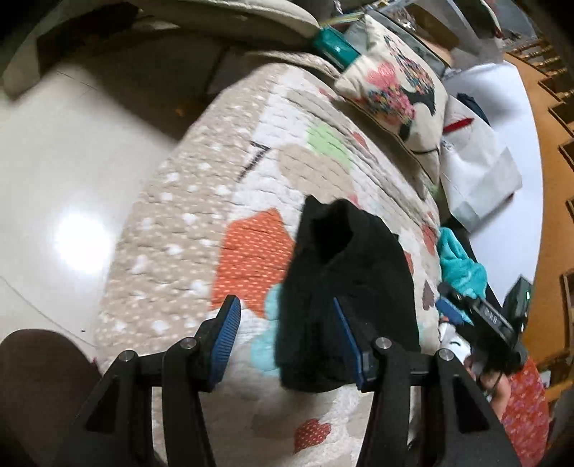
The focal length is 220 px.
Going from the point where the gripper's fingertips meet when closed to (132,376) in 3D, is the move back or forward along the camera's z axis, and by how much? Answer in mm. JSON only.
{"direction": "back", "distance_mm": 78}

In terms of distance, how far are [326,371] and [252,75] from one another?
46.4 centimetres

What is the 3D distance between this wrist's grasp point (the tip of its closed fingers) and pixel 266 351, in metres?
0.06

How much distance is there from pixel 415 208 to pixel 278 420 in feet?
1.59

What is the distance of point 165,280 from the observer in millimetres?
152

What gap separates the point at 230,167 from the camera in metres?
0.21

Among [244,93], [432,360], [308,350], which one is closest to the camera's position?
[432,360]

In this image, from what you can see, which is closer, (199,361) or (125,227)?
(199,361)

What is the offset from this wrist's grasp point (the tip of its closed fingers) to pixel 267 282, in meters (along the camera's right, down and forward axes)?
(-0.016, 0.000, 0.054)

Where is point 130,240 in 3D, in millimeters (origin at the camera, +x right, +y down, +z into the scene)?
(-139, -1, 160)

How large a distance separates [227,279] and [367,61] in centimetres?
49.4

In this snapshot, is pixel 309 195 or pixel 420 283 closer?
pixel 309 195

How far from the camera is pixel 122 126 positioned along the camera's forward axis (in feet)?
1.43

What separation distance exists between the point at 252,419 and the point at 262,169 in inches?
9.26

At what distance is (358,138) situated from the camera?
1.311 ft

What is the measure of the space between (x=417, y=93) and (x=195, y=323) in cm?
59.3

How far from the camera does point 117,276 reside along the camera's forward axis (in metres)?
0.15

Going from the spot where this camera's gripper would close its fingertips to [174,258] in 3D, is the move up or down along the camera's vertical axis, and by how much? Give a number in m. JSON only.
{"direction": "up", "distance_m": 0.021}

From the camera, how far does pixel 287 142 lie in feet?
0.84

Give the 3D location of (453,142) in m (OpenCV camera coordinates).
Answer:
(0.577, -0.345, 0.542)

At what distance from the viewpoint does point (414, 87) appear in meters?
0.36

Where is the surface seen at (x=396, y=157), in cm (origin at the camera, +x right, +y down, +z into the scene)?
(29.3, -22.7, 50.8)

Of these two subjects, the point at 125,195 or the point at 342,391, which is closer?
the point at 342,391

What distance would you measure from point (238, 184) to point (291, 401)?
0.673 ft

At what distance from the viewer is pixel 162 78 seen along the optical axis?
0.55 metres

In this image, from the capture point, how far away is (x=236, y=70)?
0.46m

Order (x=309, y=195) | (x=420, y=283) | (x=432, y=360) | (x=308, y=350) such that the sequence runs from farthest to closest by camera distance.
1. (x=420, y=283)
2. (x=309, y=195)
3. (x=308, y=350)
4. (x=432, y=360)
